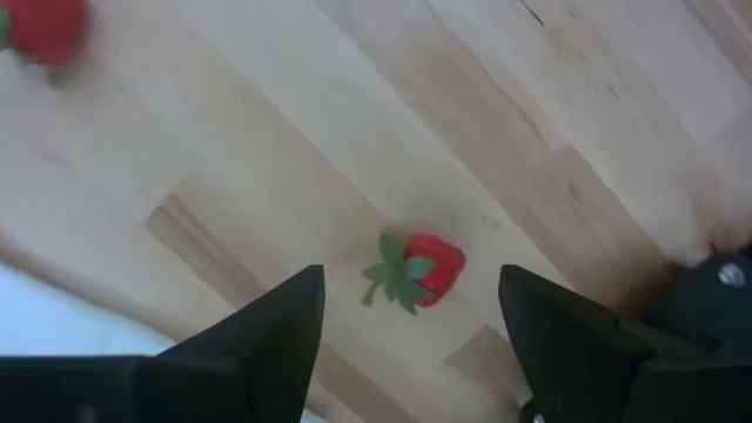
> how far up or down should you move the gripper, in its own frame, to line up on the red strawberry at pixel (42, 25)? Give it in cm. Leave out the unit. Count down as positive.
-7.3
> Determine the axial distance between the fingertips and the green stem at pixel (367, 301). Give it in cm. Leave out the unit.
7.1
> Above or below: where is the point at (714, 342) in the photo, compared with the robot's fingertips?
Below.
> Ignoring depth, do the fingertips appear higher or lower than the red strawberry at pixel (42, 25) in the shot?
Lower.
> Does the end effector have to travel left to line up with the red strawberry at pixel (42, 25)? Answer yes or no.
Yes.
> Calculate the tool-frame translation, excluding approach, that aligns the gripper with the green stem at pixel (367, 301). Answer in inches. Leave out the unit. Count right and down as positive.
[-0.6, 2.1]
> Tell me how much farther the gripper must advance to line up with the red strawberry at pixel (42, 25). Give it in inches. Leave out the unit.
2.7
